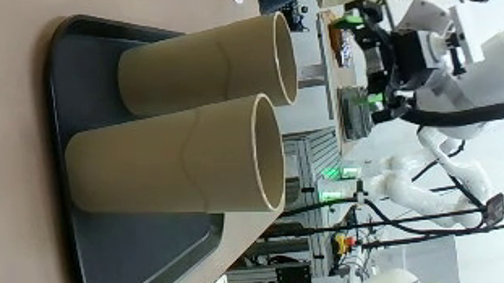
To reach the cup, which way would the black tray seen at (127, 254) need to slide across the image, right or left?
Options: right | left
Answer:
right
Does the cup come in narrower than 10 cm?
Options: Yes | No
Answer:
Yes
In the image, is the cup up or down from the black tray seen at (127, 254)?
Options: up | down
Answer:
up
